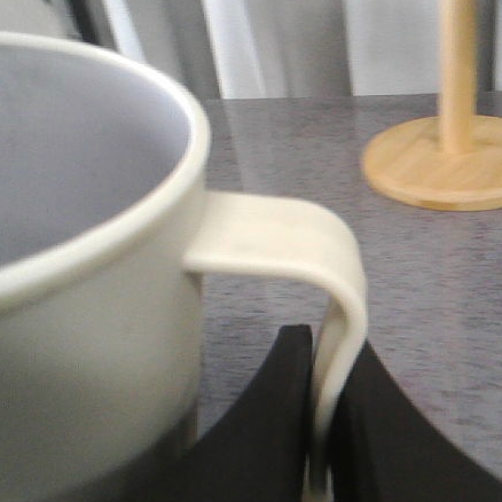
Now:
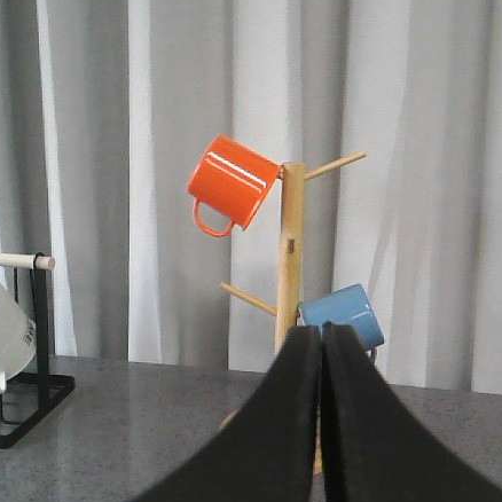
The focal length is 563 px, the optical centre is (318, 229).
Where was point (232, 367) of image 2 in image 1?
[359, 92]
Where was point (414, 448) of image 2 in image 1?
on the gripper
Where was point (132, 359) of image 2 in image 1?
[228, 96]
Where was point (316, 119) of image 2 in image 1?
out of view
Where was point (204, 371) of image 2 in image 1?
[324, 101]
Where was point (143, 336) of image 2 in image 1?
[236, 64]
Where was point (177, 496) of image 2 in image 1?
on the gripper
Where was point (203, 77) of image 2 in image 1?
out of view
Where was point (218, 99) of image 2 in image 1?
out of view
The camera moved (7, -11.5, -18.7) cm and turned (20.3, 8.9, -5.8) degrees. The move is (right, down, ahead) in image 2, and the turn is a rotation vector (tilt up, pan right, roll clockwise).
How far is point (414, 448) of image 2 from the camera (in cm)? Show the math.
Same point in image 1: it moves with the camera, so can't triangulate
Depth by eye ≈ 6.8 cm
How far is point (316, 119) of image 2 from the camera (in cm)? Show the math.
Same point in image 1: out of view, so can't triangulate
Depth by eye ≈ 67.7 cm
